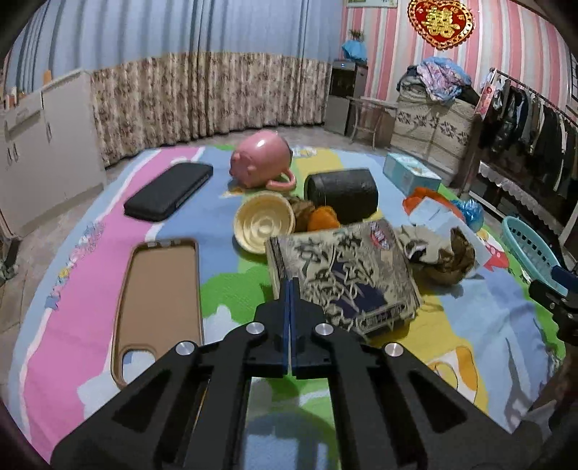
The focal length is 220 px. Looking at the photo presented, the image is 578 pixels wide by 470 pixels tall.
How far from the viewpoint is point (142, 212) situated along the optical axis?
23.3 centimetres

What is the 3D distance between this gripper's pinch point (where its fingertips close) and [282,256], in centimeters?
2.5

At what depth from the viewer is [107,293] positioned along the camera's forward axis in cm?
14.6

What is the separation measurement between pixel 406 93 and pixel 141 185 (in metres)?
2.312

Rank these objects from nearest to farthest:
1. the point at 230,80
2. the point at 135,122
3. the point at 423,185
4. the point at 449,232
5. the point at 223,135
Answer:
the point at 449,232 → the point at 423,185 → the point at 135,122 → the point at 230,80 → the point at 223,135

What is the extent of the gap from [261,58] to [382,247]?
2607mm

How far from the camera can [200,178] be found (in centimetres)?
31.1

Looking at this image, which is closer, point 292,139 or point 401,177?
point 401,177

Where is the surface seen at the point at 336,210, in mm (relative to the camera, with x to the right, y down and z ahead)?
(51, -21, 236)

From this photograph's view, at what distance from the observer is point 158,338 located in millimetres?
130

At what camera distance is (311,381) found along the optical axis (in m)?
0.123

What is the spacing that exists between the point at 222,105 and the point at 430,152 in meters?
2.138

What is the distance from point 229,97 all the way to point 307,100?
1.067 meters

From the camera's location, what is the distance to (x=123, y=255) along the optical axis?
0.184 m

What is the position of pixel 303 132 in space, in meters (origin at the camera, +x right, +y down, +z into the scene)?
(0.183, -1.183, 2.532)

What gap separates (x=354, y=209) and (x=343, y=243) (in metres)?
0.092

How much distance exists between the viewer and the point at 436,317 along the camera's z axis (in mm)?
164

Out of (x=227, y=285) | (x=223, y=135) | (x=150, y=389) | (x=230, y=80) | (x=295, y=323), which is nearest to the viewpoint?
(x=150, y=389)

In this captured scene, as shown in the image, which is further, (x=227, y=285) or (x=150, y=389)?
(x=227, y=285)

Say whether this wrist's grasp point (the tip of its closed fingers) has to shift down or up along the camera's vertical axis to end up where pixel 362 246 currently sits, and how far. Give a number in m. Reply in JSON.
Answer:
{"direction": "up", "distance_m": 0.023}

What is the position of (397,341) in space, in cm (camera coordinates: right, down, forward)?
(8.7, 8.9, 14.8)

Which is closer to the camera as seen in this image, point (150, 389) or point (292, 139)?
point (150, 389)

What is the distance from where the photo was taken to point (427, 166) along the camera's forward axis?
1.805 meters

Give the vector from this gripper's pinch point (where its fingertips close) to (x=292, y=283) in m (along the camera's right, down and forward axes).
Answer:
(0.002, -0.007, -0.017)

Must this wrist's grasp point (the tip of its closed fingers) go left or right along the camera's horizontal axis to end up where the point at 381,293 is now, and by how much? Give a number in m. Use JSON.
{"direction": "right", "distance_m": 0.065}

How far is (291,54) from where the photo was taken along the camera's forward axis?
2.048 meters

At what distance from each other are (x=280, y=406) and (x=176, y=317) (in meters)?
0.101
